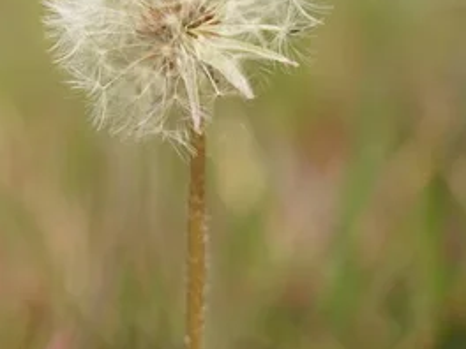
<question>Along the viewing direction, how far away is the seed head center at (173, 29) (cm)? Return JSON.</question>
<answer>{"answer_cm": 27.8}</answer>
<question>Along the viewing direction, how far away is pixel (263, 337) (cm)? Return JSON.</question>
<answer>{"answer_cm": 39.9}</answer>
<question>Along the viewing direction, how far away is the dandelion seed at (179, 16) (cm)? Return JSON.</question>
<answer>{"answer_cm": 27.9}</answer>
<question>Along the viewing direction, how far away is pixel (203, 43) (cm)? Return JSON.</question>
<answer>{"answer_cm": 27.5}</answer>
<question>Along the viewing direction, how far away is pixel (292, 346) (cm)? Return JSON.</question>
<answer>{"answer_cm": 39.2}</answer>
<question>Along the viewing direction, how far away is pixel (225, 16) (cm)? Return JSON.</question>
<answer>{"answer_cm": 27.9}</answer>
